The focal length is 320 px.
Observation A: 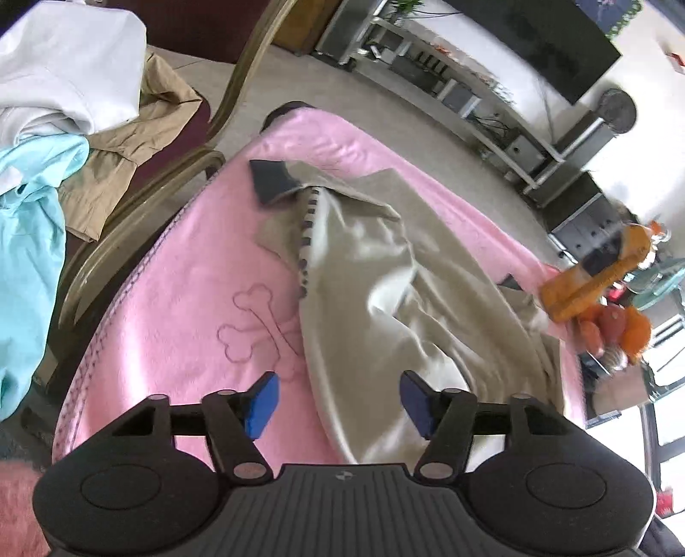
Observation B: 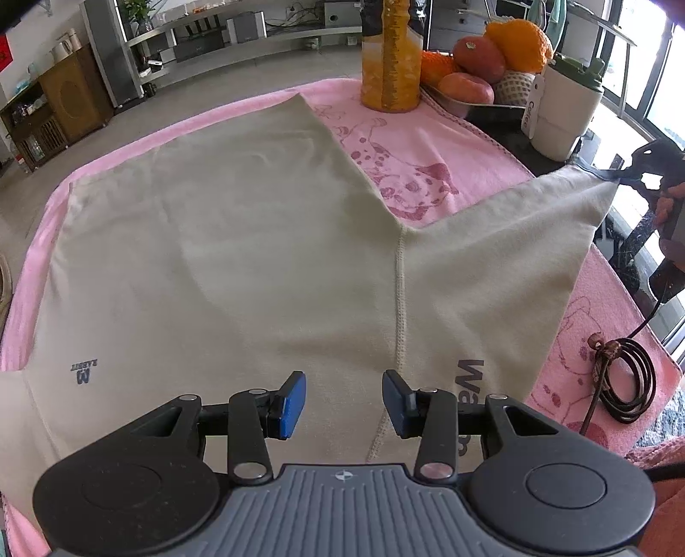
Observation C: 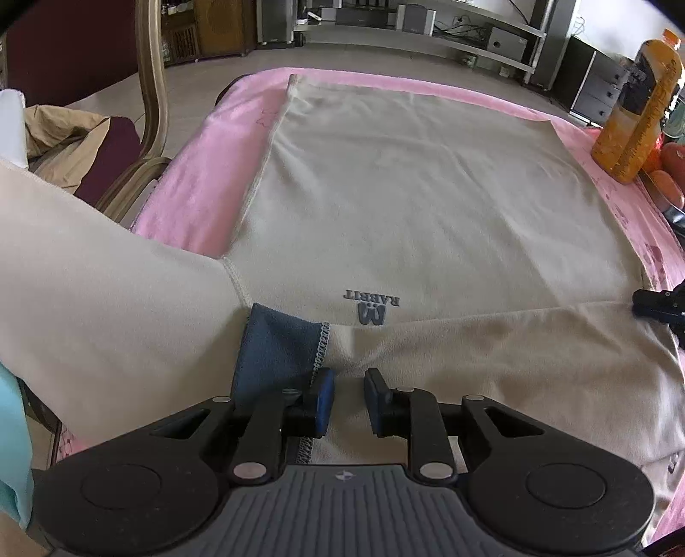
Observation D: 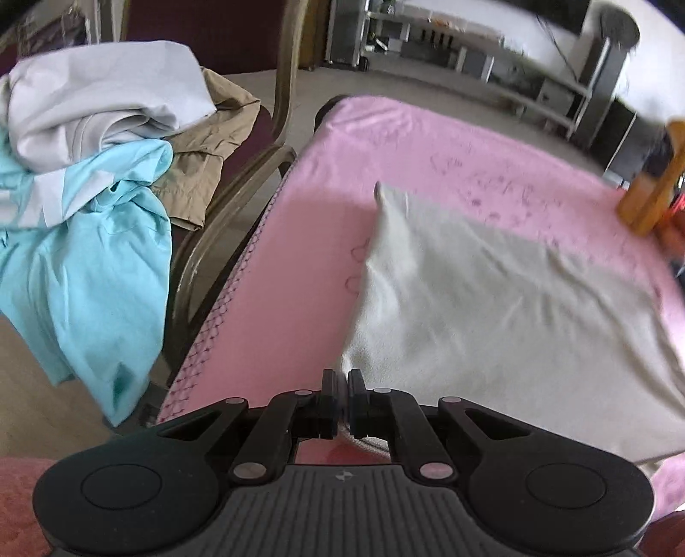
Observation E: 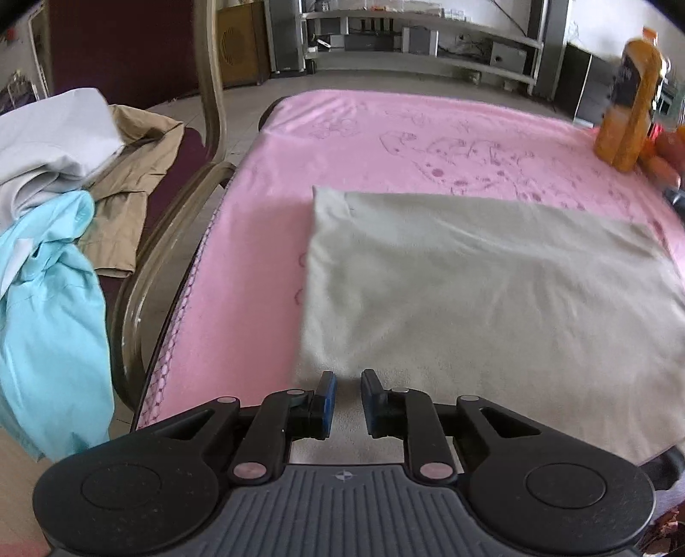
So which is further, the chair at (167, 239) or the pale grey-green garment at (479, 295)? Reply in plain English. That's the chair.
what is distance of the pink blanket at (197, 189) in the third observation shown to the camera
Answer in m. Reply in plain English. Estimated at 0.238 metres.
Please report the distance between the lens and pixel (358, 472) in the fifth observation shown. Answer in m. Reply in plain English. It's 0.060 metres away.
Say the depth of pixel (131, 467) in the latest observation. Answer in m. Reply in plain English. Roughly 0.053 metres.
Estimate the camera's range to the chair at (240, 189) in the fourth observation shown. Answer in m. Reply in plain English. 0.278 metres from the camera.
